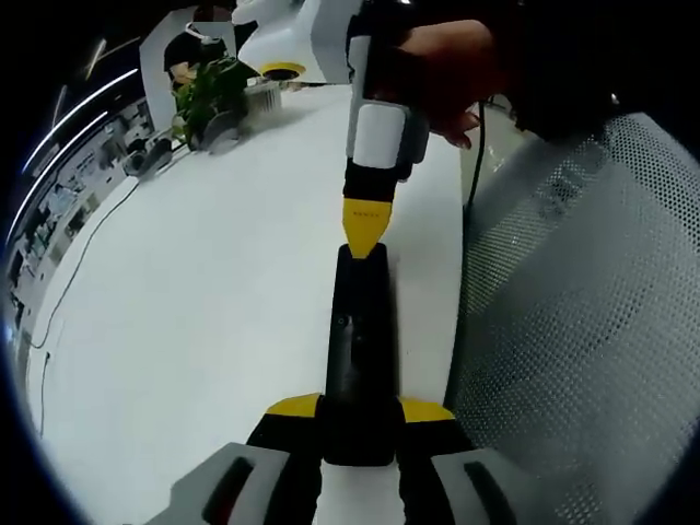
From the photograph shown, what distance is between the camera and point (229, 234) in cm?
20.7

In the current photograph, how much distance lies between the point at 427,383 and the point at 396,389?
0.019 meters

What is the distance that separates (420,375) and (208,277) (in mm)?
190

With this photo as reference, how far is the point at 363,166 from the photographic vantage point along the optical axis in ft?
0.331

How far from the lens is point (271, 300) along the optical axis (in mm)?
162

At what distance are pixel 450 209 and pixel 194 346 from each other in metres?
0.269

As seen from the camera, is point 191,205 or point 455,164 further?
point 455,164

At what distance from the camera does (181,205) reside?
25.6 centimetres

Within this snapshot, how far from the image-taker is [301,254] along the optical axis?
0.617 ft

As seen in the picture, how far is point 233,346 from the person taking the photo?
140 mm

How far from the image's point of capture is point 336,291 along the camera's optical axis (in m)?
0.137

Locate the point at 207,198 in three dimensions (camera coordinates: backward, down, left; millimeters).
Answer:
(-256, -116, 217)

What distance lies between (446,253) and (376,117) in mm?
134

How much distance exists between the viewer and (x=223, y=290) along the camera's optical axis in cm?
16.7

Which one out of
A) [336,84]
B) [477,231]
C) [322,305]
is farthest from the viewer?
[336,84]

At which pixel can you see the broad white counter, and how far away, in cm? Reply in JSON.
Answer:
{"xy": [186, 295], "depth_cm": 16.4}

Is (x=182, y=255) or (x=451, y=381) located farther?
(x=182, y=255)

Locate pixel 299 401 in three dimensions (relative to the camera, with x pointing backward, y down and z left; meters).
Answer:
(-0.091, 0.054, 0.028)

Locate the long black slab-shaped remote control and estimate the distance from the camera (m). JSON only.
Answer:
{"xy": [357, 350], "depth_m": 0.115}
